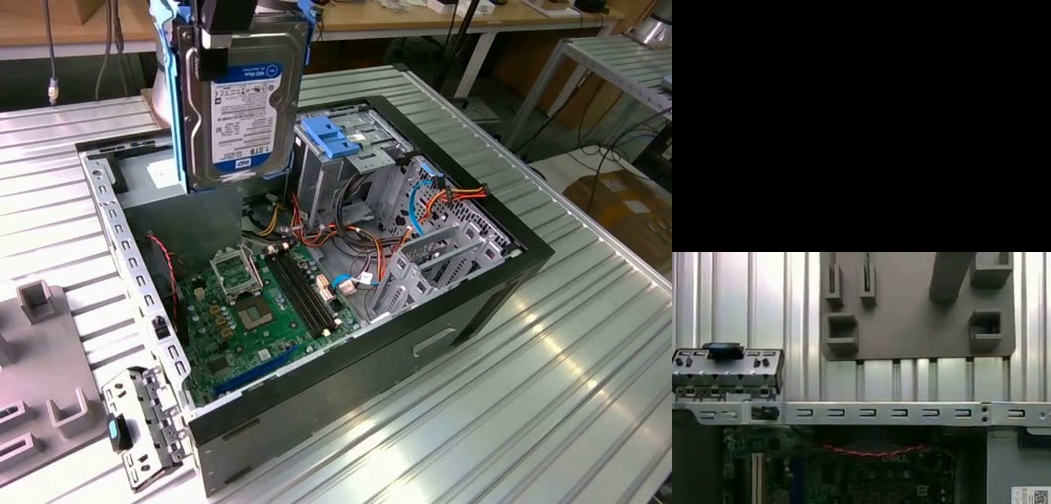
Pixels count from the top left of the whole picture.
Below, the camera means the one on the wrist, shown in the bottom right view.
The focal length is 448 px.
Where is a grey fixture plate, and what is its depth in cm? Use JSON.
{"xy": [919, 265], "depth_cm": 47.9}
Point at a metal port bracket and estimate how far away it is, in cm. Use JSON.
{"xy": [725, 370], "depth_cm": 35.1}
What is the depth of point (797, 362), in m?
0.486
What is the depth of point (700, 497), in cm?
39.8
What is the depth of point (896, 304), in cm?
47.9
